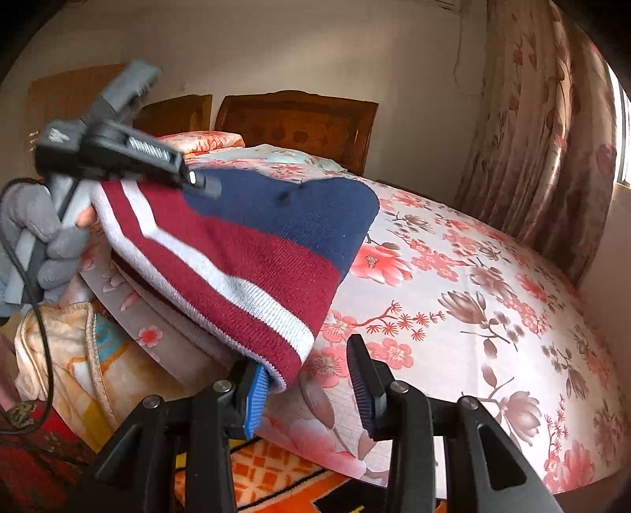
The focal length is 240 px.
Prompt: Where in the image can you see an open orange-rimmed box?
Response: I can't find the open orange-rimmed box in this picture.

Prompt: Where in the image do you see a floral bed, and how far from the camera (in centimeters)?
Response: column 473, row 276, 24.9 centimetres

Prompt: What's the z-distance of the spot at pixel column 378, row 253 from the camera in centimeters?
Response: Approx. 25.1 centimetres.

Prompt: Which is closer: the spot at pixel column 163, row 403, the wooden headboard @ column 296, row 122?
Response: The spot at pixel column 163, row 403.

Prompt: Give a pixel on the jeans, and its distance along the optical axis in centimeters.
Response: I don't see the jeans anywhere in the frame.

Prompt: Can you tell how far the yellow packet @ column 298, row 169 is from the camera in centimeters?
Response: This photo doesn't show any yellow packet.

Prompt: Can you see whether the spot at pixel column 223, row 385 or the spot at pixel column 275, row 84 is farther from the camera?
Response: The spot at pixel column 275, row 84.

